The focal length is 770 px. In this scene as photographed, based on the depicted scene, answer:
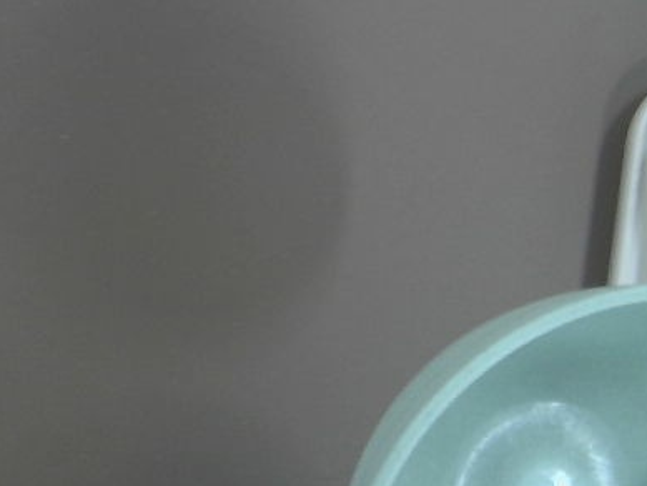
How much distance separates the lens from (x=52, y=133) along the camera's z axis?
29.4 centimetres

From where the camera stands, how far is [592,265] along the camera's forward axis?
34.9 centimetres

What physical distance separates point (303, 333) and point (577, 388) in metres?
0.141

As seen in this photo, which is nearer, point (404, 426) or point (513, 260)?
point (404, 426)

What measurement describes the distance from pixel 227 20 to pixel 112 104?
0.056 m

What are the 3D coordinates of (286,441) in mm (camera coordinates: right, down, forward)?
(-15, 83, 327)

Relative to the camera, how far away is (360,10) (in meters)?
0.315

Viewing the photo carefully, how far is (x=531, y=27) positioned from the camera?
13.03 inches

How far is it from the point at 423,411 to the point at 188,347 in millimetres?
160

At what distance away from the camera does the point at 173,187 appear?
30.6 centimetres

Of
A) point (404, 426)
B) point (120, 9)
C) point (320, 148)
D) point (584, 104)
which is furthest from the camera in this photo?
point (584, 104)

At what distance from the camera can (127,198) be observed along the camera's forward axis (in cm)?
30.3

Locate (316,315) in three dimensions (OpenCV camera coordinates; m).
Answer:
(-0.003, 0.030, 0.324)

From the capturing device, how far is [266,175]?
0.313 m

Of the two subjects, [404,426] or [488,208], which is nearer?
[404,426]

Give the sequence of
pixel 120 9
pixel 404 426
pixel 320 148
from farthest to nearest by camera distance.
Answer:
pixel 320 148
pixel 120 9
pixel 404 426

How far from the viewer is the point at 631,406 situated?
0.675ft

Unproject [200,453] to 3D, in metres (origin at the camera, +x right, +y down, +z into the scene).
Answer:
(-0.051, 0.086, 0.319)

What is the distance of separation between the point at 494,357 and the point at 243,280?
0.523 ft

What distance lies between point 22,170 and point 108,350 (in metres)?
0.078

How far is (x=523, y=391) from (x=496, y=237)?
0.471 ft

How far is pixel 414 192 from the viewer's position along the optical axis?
32.7 cm

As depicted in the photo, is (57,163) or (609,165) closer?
(57,163)
